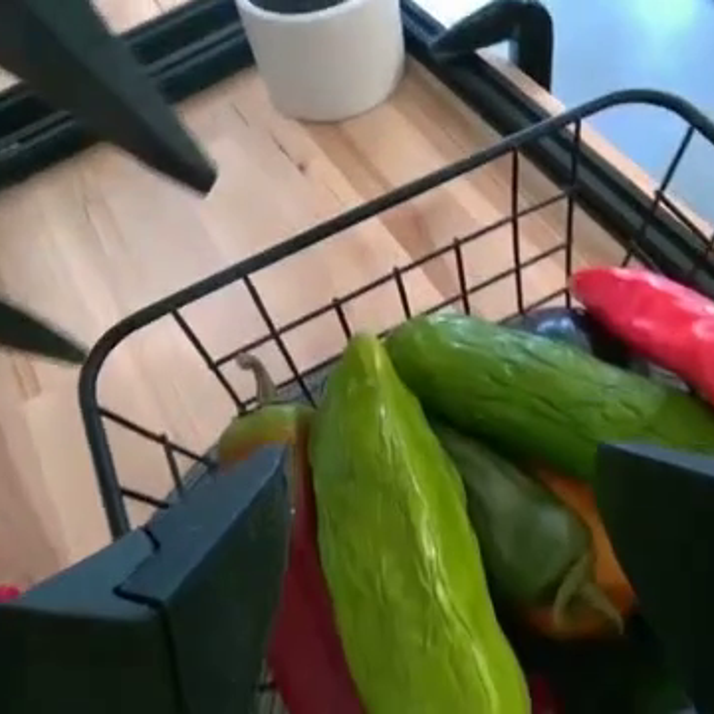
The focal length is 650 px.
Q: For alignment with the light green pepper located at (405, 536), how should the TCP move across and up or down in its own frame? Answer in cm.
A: left 0.6 centimeters, down 5.0 centimeters
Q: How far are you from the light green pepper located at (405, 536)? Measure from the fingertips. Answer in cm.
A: 7.1 centimeters
